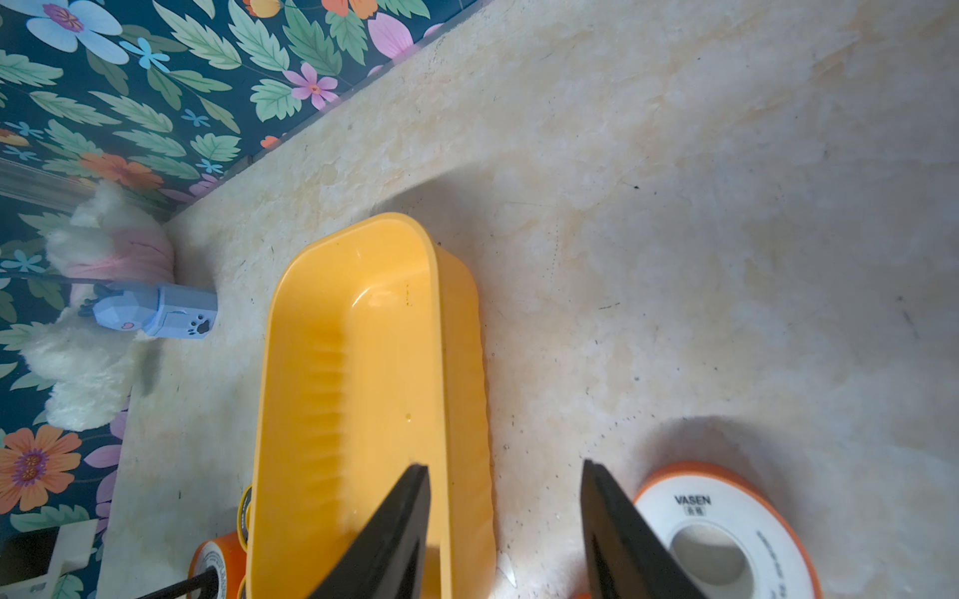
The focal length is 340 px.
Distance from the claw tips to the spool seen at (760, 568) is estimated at 128 millimeters.
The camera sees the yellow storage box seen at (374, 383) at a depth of 274 millimeters.
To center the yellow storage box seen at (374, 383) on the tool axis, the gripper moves 96 millimeters left and 96 millimeters down.
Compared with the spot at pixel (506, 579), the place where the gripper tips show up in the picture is higher.
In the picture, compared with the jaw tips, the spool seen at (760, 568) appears lower.
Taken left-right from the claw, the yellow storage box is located 96 millimeters left.
